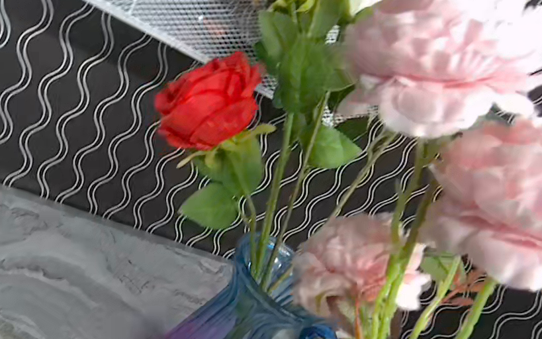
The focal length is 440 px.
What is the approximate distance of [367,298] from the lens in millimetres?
240

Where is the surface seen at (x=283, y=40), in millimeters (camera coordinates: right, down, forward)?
(5, -101, 399)

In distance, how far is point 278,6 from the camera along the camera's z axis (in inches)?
15.54

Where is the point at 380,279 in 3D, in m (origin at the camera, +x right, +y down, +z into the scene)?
(0.053, 0.053, 0.243)

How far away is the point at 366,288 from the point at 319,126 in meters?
0.185

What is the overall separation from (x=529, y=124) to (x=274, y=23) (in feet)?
0.788

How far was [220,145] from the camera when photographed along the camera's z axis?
0.336m

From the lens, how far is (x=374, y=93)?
0.659ft

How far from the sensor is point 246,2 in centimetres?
49.2

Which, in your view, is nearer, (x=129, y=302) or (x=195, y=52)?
(x=195, y=52)

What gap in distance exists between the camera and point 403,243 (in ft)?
0.780

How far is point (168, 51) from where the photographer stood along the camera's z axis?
61.1 cm

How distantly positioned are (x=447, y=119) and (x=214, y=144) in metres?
0.178

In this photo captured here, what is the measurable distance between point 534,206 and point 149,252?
580mm

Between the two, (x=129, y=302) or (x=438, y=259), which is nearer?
(x=438, y=259)

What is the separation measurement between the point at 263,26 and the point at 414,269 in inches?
9.62

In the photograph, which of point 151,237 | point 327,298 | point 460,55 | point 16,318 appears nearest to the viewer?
point 460,55

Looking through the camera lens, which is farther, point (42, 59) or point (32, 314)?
point (42, 59)

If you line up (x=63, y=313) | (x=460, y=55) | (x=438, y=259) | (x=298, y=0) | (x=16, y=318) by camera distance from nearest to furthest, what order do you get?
(x=460, y=55) < (x=438, y=259) < (x=298, y=0) < (x=16, y=318) < (x=63, y=313)

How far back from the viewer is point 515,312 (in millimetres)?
858

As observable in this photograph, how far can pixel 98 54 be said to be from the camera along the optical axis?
1.887 feet

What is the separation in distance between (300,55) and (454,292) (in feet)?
0.691

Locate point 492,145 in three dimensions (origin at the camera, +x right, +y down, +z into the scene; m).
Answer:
(0.082, -0.007, 0.203)
